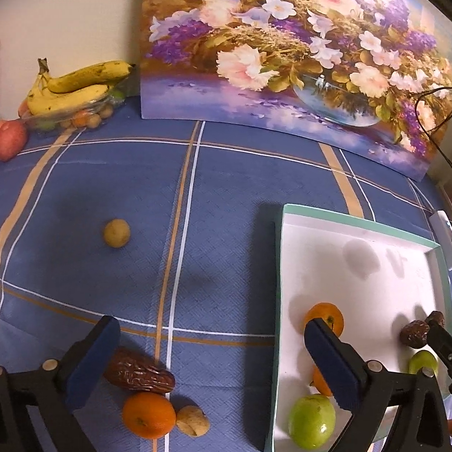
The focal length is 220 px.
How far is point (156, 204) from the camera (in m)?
0.220
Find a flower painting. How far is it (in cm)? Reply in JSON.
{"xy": [297, 70], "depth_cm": 21.7}
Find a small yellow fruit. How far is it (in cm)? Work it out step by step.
Position in the image: (116, 233)
Endpoints: (116, 218), (116, 248)
Span in pixels = 248 - 218 = 30 px
Physical span: about 2.7 cm
Depth = focal length * physical span / span in pixels = 220 * 2.7 / 30 = 19.8 cm
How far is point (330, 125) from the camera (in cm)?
27.7
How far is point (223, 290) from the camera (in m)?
0.189
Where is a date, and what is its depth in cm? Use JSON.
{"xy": [140, 374], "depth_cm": 13.3}
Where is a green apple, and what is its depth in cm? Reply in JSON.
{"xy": [312, 421], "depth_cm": 11.3}
